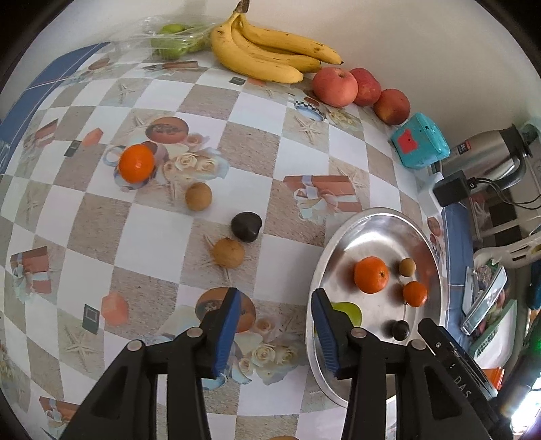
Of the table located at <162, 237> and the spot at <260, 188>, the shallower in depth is the table located at <162, 237>.
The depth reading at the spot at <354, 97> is 10.0 inches.
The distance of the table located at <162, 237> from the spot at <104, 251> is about 2.5 inches.
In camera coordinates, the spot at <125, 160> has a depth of 5.5 inches.
